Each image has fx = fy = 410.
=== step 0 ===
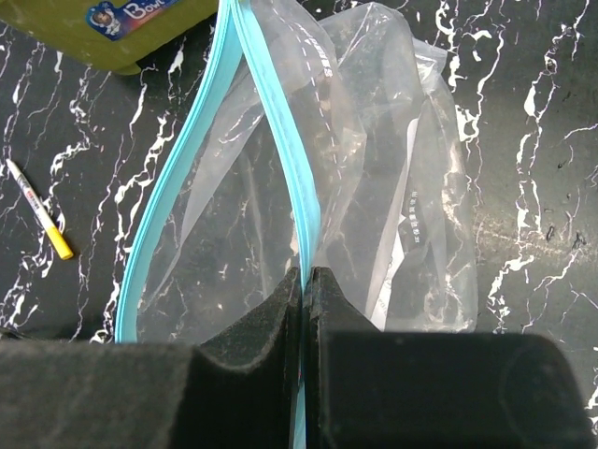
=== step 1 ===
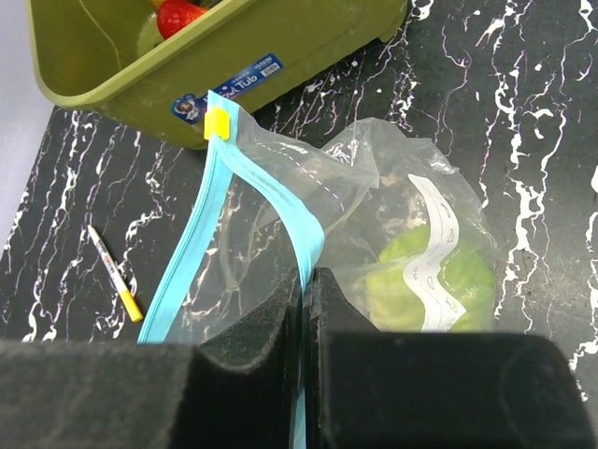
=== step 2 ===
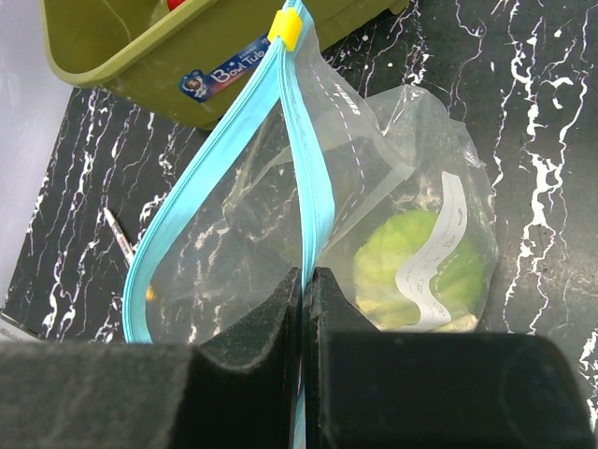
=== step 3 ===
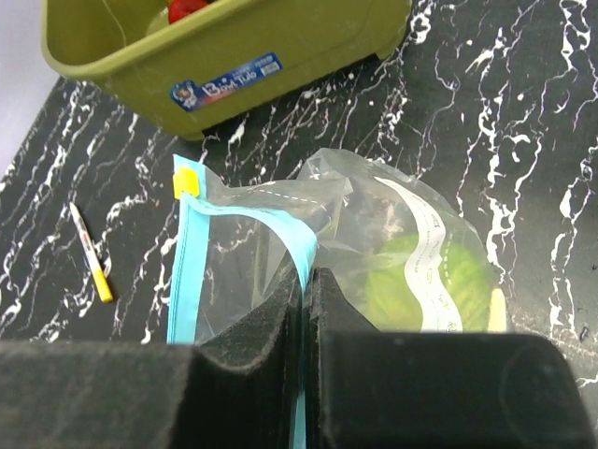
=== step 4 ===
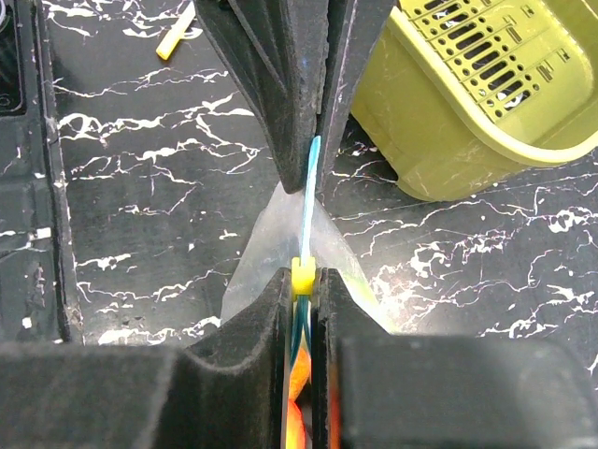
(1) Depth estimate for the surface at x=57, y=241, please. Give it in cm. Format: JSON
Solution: {"result_cm": 36.1}
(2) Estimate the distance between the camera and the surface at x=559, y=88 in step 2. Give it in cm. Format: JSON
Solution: {"result_cm": 33.5}
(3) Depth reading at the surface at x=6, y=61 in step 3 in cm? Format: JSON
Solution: {"result_cm": 64.5}
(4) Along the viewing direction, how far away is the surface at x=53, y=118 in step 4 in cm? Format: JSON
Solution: {"result_cm": 38.8}
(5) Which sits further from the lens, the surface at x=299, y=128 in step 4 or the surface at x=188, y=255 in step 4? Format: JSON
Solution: {"result": "surface at x=188, y=255 in step 4"}
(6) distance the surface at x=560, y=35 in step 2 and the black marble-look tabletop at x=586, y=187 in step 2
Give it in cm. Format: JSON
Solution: {"result_cm": 14.3}
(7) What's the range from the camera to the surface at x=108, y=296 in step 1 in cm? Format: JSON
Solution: {"result_cm": 53.5}
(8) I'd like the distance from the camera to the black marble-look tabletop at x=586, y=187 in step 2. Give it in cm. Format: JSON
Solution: {"result_cm": 31.1}
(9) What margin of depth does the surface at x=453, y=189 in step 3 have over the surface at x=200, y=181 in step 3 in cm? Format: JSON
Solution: {"result_cm": 21.4}
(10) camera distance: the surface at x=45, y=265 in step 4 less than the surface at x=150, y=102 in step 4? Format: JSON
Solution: {"result": true}
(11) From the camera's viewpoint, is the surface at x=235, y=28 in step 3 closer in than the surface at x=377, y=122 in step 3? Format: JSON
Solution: {"result": true}
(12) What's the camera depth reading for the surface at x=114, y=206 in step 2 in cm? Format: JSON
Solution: {"result_cm": 57.7}
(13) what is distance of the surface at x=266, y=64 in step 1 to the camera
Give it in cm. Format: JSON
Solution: {"result_cm": 40.0}
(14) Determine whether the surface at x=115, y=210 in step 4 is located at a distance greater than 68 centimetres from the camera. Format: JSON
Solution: {"result": false}
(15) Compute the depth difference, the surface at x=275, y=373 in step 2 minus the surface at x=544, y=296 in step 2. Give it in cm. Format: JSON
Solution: {"result_cm": -23.3}
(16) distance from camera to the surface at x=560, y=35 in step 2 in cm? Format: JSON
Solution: {"result_cm": 34.3}
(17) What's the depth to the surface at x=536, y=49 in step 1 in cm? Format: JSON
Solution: {"result_cm": 37.2}
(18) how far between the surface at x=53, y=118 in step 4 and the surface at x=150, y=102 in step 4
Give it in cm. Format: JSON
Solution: {"result_cm": 8.6}
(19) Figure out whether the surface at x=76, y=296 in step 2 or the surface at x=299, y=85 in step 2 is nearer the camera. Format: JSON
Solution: {"result": "surface at x=299, y=85 in step 2"}
